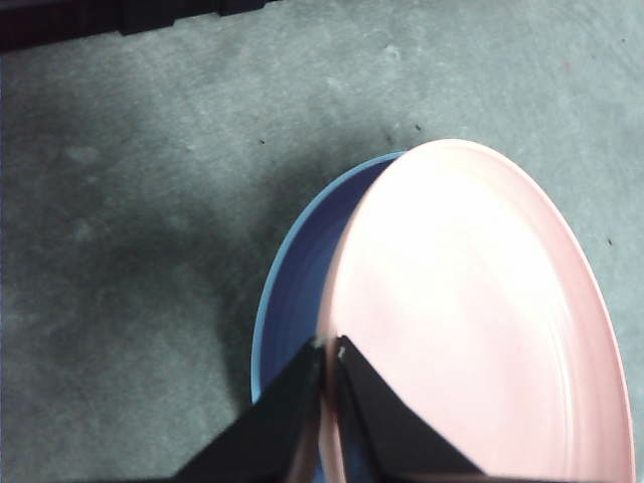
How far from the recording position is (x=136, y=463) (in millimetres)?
167

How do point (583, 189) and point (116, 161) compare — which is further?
point (583, 189)

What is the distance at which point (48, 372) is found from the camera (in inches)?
6.36

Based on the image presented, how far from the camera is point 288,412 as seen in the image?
0.279 ft

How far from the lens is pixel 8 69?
17.6 centimetres

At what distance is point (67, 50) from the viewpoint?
0.187 metres

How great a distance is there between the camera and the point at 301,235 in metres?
0.175

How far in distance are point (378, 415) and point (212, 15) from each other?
20.5 centimetres

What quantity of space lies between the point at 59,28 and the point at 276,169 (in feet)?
0.332

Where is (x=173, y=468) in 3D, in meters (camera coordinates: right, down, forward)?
(-0.058, 0.085, 0.172)

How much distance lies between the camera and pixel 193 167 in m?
0.199

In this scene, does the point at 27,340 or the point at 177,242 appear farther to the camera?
the point at 177,242

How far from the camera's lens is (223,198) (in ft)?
0.663

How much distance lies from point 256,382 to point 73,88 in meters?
0.138

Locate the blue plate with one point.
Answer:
(293, 303)

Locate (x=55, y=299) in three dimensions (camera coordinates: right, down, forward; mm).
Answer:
(-100, 21, 167)

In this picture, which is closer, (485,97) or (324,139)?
(324,139)

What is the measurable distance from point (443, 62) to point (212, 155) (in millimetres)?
161
